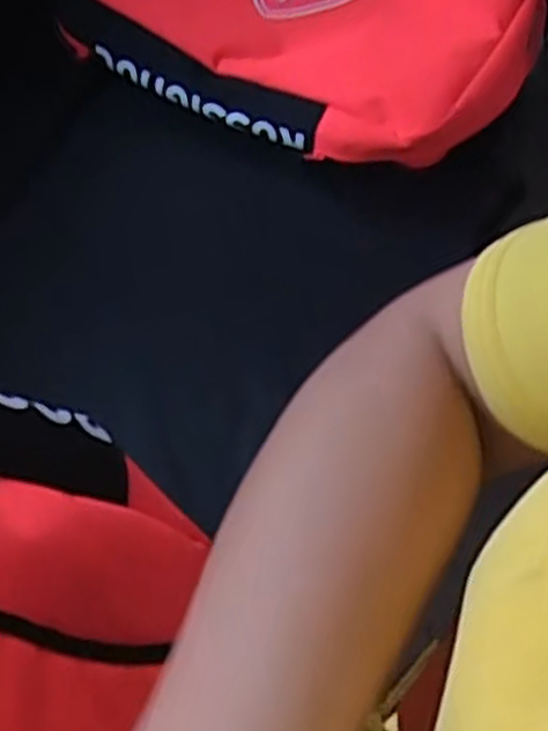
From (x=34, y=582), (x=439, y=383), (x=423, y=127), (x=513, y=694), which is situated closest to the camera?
(x=513, y=694)

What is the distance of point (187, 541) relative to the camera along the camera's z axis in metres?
0.53

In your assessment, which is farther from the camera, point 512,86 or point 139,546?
point 512,86

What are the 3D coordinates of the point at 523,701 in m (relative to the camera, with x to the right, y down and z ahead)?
(0.058, 0.078, 0.209)

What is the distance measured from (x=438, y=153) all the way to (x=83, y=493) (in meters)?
0.53

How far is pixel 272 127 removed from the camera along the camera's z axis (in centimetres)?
83.7

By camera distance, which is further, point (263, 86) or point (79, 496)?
point (263, 86)

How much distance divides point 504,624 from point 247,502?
107 millimetres

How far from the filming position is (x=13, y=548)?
0.40 meters

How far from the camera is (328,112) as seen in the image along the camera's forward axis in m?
0.81

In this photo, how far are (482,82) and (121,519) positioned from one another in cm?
58.6

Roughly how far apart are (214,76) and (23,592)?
0.59 meters

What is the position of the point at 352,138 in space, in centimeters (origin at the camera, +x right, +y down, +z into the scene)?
(7.4, -21.4, 81.6)

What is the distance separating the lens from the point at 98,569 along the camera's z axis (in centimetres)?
44.5

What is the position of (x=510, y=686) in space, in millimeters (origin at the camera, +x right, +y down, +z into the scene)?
(56, 76, 213)

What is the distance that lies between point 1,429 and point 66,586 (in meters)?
0.09

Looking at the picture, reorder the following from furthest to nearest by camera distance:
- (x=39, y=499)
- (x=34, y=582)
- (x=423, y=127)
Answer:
(x=423, y=127)
(x=39, y=499)
(x=34, y=582)

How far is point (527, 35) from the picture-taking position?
0.88 meters

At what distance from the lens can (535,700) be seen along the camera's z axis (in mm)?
207

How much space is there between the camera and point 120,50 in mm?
860

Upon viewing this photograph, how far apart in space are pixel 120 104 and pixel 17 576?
611 millimetres

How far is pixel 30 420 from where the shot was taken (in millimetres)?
472

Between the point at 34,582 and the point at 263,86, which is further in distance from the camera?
the point at 263,86
